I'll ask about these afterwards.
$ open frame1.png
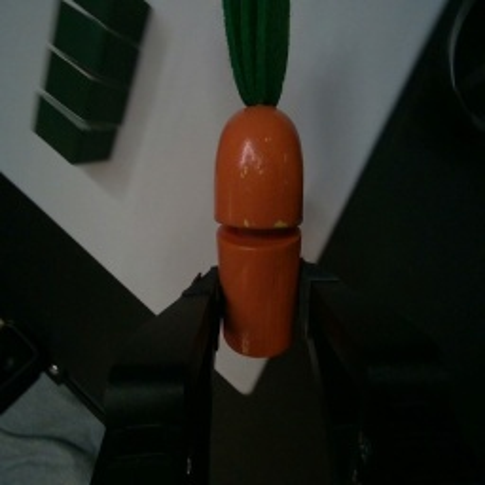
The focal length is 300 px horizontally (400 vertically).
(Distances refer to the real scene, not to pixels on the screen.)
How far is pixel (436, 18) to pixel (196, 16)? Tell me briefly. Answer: About 0.149 m, straight-line.
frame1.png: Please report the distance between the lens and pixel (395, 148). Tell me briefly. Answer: It's about 0.188 m away.
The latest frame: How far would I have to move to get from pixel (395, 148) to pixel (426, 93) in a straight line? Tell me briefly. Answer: About 0.029 m.
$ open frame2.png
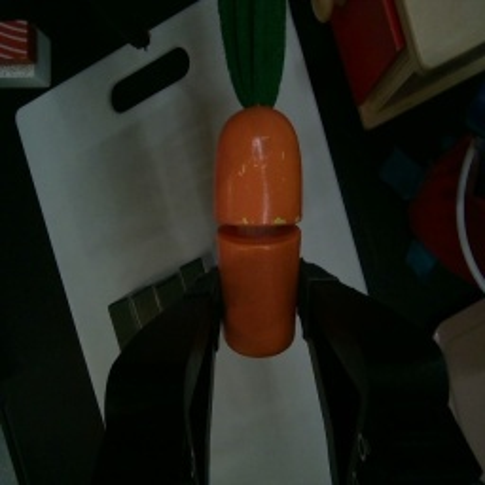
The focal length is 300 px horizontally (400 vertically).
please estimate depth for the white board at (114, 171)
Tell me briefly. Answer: About 0.257 m.
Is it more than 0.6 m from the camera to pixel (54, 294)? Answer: no
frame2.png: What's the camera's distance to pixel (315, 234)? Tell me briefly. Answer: Around 0.253 m.
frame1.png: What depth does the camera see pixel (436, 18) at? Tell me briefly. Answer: 0.170 m, roughly.
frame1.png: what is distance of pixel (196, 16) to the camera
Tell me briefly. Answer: Pixel (196, 16) sits about 0.204 m away.
